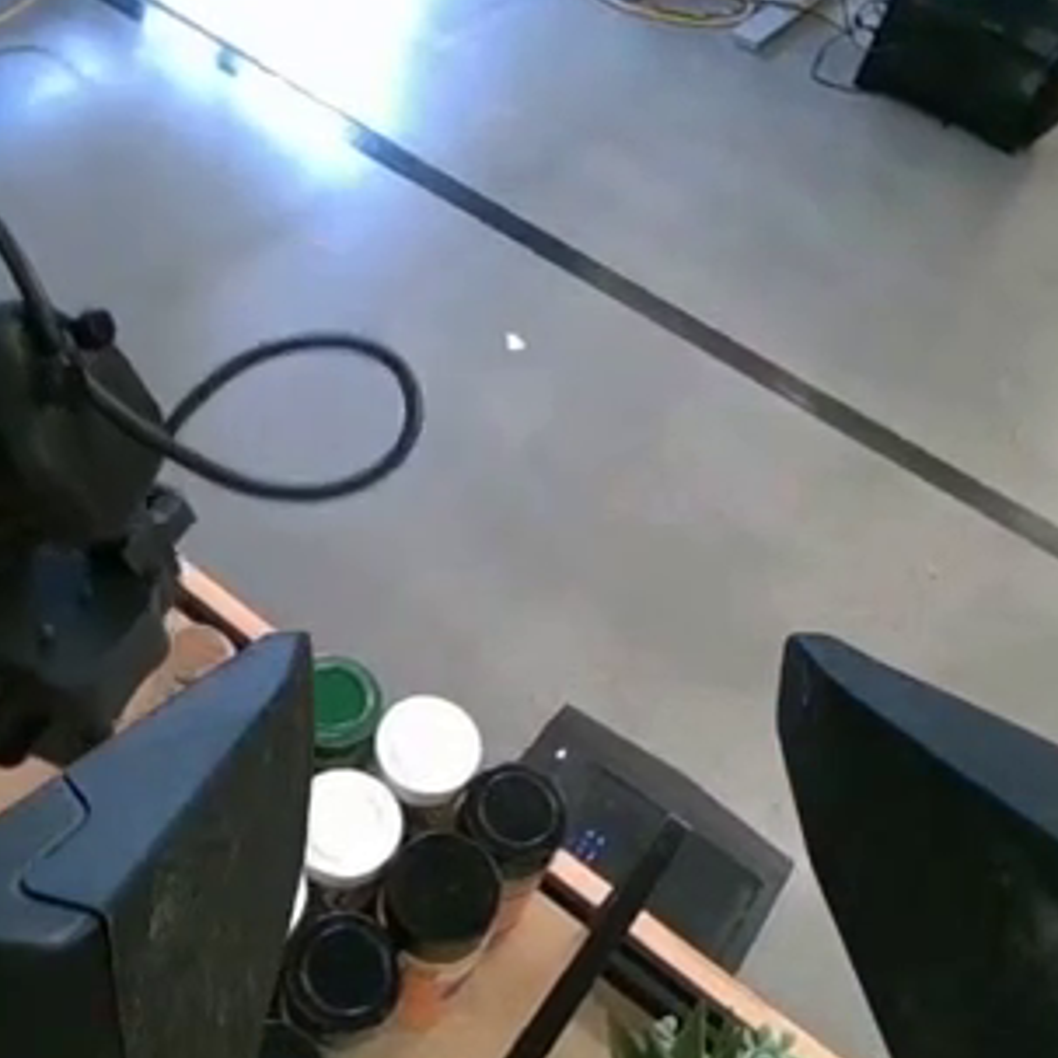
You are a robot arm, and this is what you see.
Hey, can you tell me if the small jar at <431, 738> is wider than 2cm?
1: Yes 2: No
1
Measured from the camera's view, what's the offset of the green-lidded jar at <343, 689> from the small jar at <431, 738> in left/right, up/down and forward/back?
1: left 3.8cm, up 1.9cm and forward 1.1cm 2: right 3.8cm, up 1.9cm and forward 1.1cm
1
